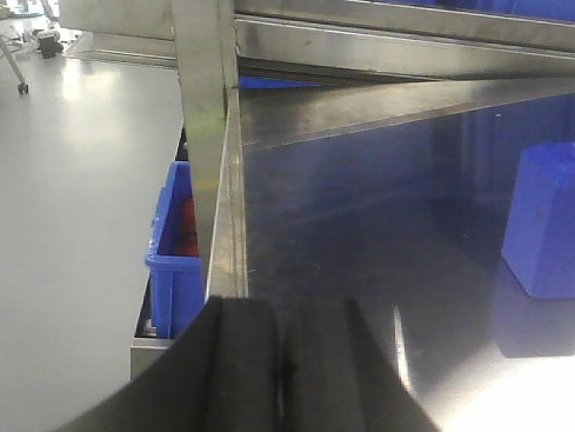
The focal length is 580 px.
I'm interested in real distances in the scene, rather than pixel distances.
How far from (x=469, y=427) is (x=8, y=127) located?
9.351 feet

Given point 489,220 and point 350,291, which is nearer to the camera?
point 350,291

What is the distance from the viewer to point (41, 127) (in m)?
2.67

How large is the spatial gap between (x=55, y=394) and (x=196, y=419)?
137.3cm

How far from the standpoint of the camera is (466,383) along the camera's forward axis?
0.25 meters

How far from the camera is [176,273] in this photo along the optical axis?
88.3 cm

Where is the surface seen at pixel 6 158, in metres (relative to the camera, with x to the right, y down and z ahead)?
(-1.173, -0.241, 2.385)

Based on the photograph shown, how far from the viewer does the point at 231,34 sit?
57.4 centimetres

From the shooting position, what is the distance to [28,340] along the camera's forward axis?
4.738ft

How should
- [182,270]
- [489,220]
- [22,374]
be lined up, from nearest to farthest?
[489,220] < [182,270] < [22,374]

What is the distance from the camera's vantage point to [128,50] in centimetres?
64.4

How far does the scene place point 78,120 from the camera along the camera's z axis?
9.001ft

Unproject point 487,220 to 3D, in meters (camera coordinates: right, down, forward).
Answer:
(0.131, 0.003, 0.388)

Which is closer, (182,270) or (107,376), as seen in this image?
(182,270)

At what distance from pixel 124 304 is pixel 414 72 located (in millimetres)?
1161

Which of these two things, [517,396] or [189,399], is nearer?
[189,399]

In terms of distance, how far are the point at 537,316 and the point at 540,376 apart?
3.9 cm

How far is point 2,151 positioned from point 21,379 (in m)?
1.43

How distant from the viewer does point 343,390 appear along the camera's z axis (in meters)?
0.08

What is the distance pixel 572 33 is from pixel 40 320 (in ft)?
4.50

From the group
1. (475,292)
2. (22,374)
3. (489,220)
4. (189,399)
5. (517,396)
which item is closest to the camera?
(189,399)

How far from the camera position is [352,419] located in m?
0.08

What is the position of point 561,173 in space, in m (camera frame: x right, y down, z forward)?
(0.124, -0.019, 0.271)
